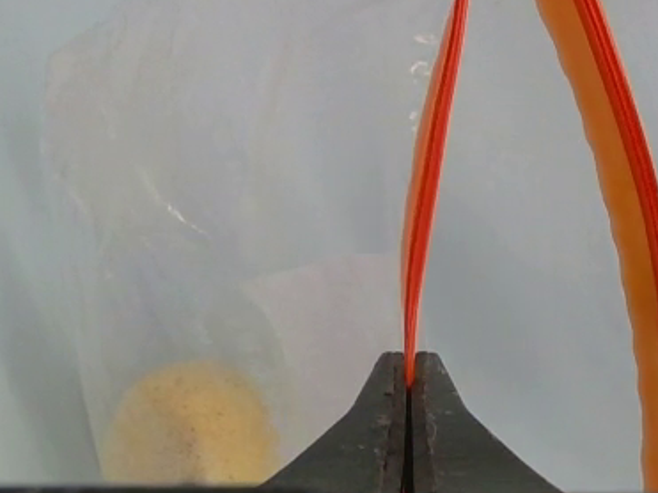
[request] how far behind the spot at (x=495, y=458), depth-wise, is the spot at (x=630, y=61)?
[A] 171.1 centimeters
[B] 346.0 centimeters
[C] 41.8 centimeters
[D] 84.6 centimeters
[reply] [C]
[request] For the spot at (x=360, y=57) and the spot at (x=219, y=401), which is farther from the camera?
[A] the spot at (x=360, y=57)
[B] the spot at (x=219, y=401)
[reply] [A]
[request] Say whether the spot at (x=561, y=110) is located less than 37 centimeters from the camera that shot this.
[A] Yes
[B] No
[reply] [B]
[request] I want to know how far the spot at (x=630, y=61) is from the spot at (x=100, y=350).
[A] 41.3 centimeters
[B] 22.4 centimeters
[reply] [A]
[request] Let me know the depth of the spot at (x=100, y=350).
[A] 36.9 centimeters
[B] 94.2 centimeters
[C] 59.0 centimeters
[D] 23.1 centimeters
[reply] [A]
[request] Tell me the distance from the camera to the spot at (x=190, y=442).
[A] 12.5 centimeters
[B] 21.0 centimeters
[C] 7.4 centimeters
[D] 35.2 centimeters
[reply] [D]
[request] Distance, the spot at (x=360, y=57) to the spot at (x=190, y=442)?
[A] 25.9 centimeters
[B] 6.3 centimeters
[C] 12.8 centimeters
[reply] [A]
